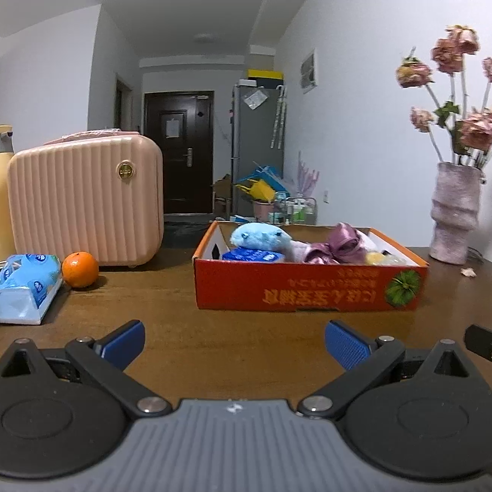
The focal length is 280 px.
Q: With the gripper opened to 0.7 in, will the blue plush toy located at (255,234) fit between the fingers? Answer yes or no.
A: No.
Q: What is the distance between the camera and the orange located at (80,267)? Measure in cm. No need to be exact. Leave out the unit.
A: 39
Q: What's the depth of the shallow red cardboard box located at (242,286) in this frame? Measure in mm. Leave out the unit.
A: 351
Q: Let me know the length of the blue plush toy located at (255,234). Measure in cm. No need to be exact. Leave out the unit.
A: 9
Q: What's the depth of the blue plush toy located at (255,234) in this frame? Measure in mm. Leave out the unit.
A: 406
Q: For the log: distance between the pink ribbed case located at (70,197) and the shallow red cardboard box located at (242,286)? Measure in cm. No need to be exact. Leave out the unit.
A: 33
